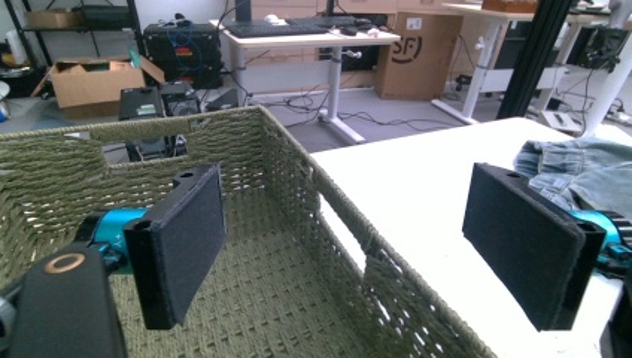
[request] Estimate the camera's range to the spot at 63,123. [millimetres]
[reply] The camera is 2036 mm from the spot at 63,123.
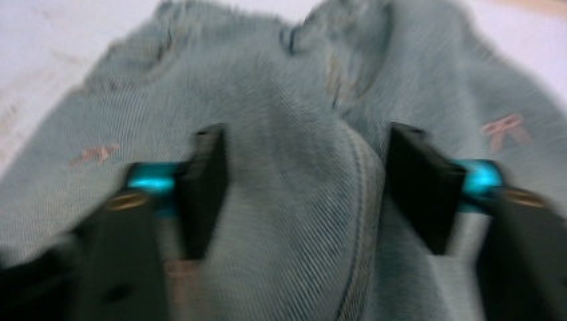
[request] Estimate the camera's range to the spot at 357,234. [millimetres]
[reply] The camera is 106 mm from the spot at 357,234.
